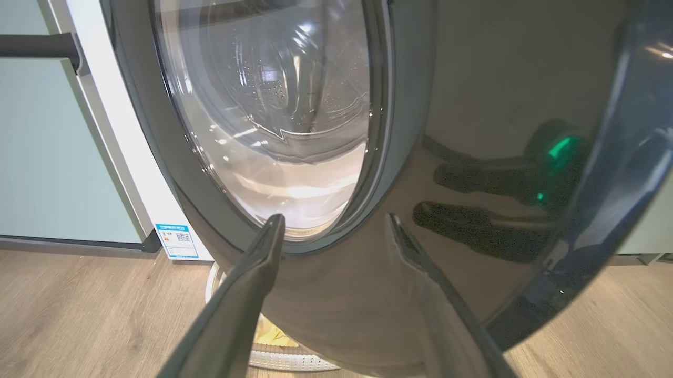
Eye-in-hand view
* **est. distance the surface at (74,132) to the surface at (94,73):** 0.12 m
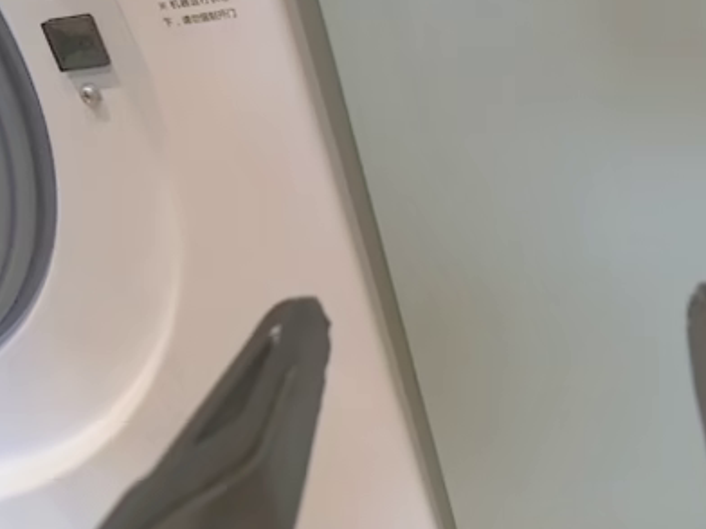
* **est. distance the surface at (81,31) to the white washing machine at (208,315):** 0.14 m
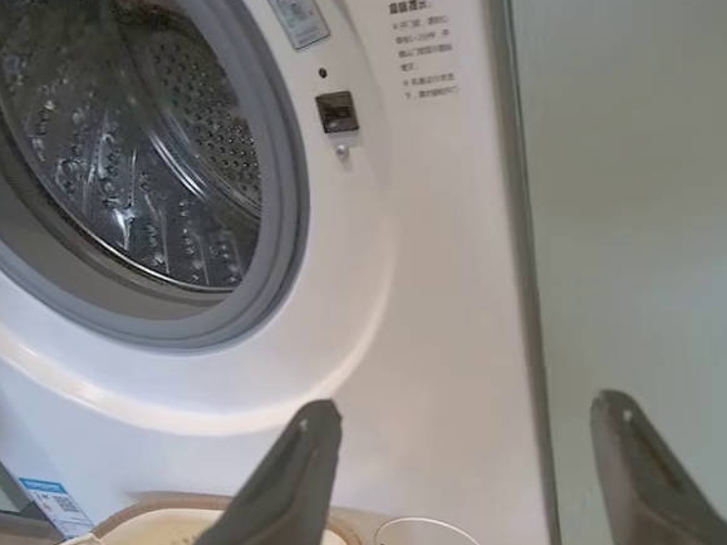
* **est. distance the surface at (652,205) to the surface at (37,416):** 0.59 m
